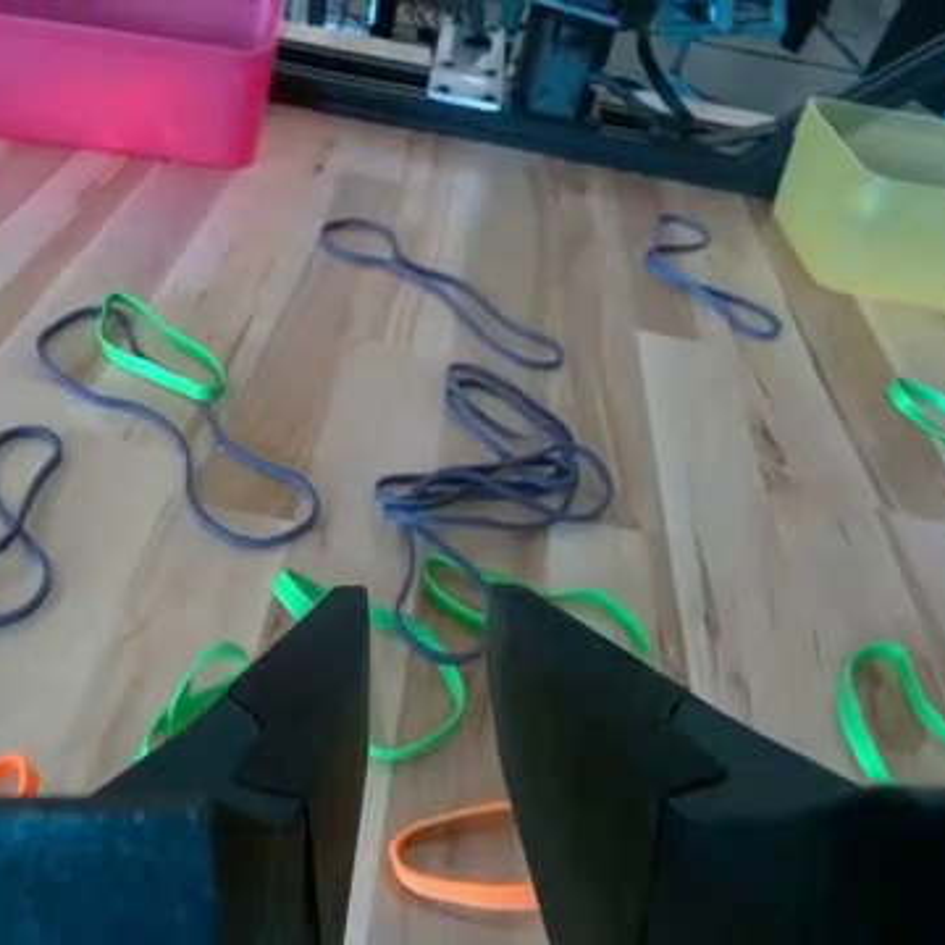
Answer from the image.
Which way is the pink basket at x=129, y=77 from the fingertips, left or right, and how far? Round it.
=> Left: 13 cm.
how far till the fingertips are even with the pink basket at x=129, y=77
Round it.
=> About 39 cm.
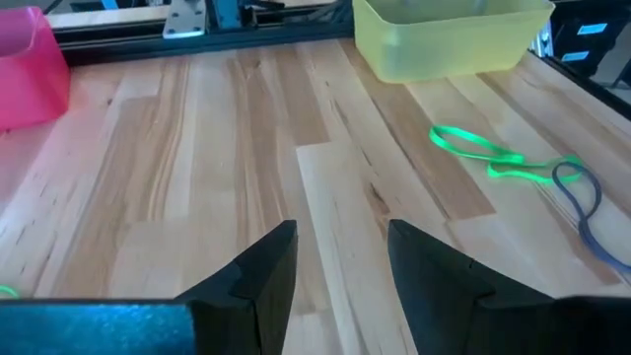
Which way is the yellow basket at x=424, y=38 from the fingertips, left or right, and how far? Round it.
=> Right: 9 cm.
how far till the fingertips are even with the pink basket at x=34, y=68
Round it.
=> About 20 cm.
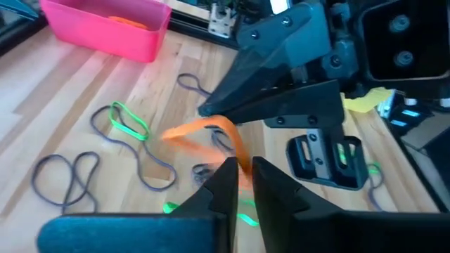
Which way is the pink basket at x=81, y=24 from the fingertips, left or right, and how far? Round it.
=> Left: 25 cm.
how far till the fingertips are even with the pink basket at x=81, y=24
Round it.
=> About 31 cm.
